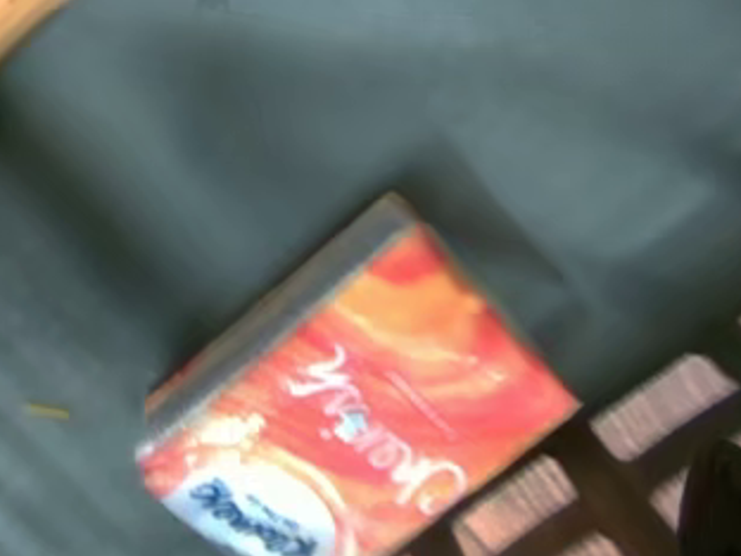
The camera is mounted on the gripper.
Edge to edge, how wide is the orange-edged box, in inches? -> 3.0
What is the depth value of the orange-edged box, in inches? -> 5.9
